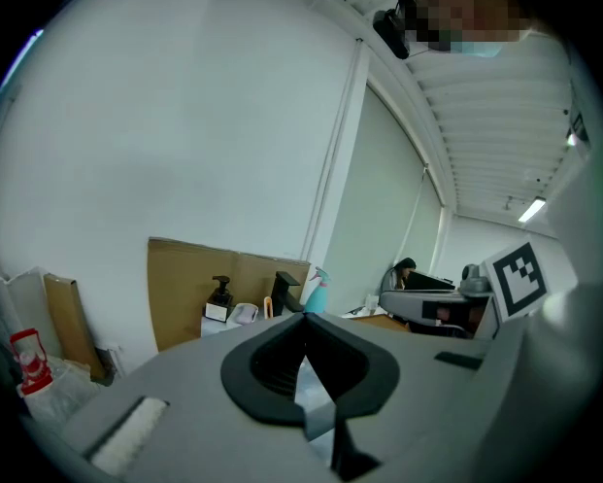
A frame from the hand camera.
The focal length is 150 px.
Depth-wise, of pixel (424, 302) and pixel (374, 238), the nearer is pixel (424, 302).
The distance from the camera to pixel (434, 225) is 2.560 metres.
Between pixel (257, 254) and pixel (398, 140), the one that comes first in depth is pixel (257, 254).
The camera is separated from pixel (338, 332) by 0.076 metres.
From the lens, pixel (271, 131) is about 0.466 metres away.
Measured point to point, pixel (374, 238) and pixel (257, 254) are 1.129 metres apart.
